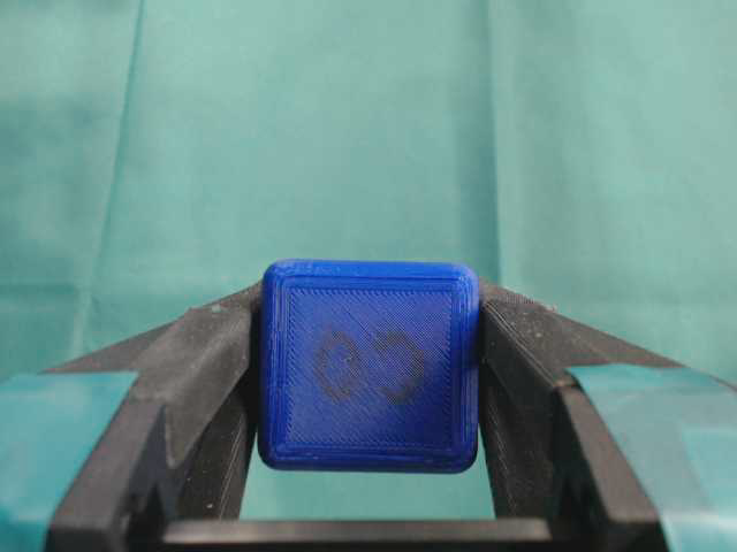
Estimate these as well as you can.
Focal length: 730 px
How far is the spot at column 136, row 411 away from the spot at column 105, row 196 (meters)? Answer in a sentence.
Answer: The direct distance between the spot at column 136, row 411 and the spot at column 105, row 196 works out to 0.398 m.
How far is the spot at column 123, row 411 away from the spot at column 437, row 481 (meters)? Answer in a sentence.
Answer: The direct distance between the spot at column 123, row 411 and the spot at column 437, row 481 works out to 0.340 m.
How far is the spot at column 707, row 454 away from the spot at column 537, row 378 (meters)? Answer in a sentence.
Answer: The direct distance between the spot at column 707, row 454 and the spot at column 537, row 378 works out to 0.029 m.
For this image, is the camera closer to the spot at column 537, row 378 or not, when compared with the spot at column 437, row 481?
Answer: Yes
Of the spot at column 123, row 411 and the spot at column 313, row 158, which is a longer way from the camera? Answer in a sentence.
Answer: Checking the spot at column 123, row 411 against the spot at column 313, row 158, the farther from the camera turns out to be the spot at column 313, row 158.
